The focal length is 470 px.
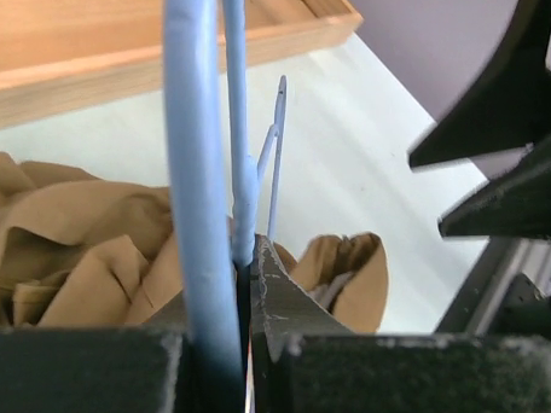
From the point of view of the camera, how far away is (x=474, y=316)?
0.569 meters

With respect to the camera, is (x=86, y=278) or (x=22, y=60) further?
(x=22, y=60)

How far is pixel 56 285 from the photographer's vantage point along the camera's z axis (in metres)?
0.262

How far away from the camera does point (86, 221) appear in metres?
0.303

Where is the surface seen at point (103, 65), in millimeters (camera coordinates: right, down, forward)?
(-147, -120, 390)

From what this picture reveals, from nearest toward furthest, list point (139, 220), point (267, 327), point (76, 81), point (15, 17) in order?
1. point (267, 327)
2. point (139, 220)
3. point (76, 81)
4. point (15, 17)

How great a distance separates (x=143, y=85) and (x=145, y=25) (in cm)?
10.5

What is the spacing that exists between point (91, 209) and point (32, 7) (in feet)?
0.877

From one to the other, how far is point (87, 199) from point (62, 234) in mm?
31

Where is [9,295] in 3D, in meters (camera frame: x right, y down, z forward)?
(-0.153, 0.051, 0.263)

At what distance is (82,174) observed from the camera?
0.371m

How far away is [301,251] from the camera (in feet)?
1.549

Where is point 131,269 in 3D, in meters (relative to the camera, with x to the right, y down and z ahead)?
(-0.083, 0.036, 0.268)

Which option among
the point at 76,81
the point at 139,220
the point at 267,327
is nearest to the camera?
the point at 267,327

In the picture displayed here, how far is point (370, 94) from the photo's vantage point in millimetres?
703

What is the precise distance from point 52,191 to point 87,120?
162mm

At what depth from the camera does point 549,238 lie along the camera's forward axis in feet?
0.814

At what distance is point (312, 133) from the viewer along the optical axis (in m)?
0.580

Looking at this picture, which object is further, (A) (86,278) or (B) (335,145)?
(B) (335,145)

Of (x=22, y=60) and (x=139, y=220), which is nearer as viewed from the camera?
(x=139, y=220)

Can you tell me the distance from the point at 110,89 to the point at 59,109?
51 mm

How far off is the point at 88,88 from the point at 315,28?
1.101 ft

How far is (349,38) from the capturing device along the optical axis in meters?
0.762
